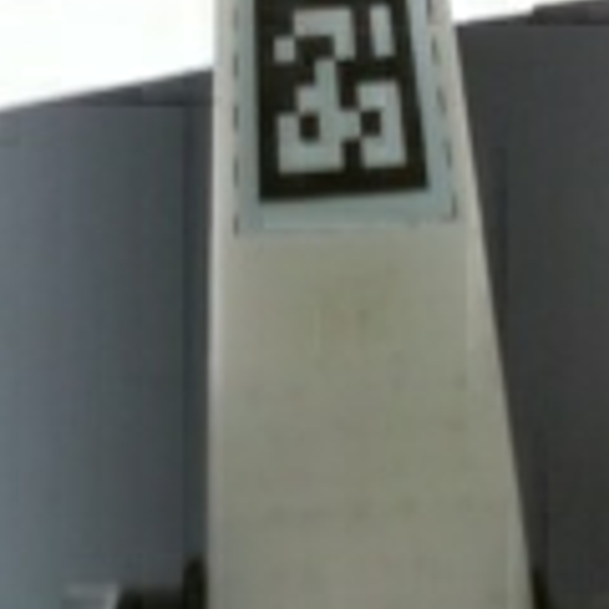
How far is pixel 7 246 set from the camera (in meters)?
0.28

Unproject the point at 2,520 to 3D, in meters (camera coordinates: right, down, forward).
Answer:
(-0.128, 0.051, 0.346)

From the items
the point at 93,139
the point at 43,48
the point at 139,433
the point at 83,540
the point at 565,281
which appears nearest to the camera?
the point at 43,48

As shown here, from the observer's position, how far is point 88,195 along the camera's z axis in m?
0.27

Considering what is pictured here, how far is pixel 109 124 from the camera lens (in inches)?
10.14

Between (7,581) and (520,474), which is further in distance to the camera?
(7,581)

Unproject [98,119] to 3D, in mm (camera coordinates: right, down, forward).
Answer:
(-66, -34, 257)

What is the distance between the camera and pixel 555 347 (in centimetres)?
30.4

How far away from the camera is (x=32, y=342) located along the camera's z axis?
0.30m

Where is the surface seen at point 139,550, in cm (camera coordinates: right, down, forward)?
(-7.2, 6.0, 35.6)

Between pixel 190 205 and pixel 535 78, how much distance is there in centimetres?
11.6

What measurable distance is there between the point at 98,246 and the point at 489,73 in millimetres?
137

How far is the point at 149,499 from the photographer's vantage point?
0.34m

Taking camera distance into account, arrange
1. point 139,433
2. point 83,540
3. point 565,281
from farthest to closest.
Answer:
1. point 83,540
2. point 139,433
3. point 565,281

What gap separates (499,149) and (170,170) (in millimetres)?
110

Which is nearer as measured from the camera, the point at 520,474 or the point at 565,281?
the point at 565,281

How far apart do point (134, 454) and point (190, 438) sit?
24mm

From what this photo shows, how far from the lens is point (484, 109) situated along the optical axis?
0.26 metres

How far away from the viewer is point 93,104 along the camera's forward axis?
25.4 cm

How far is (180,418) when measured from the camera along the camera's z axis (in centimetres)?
31.9

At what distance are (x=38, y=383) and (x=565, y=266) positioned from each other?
0.650 ft

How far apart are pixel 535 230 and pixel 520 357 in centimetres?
3.8

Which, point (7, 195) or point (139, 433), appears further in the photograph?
point (139, 433)
